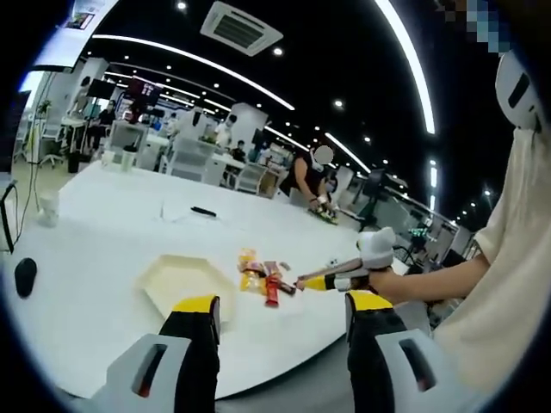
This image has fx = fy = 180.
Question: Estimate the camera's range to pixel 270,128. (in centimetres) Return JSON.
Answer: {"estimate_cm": 542.6}

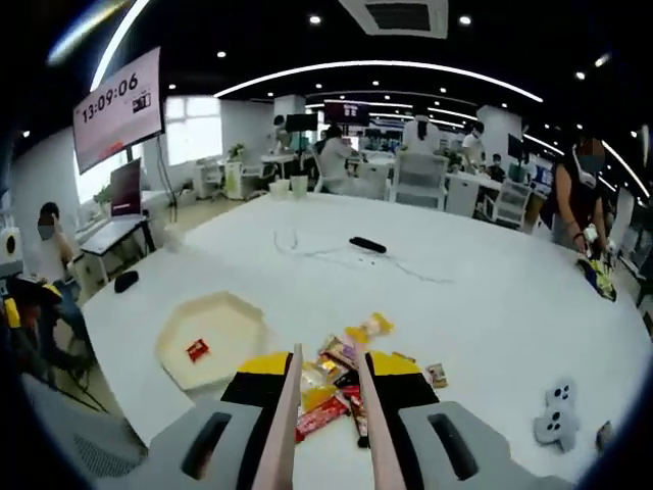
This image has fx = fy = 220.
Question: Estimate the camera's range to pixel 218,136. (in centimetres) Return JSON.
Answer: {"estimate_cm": 415.5}

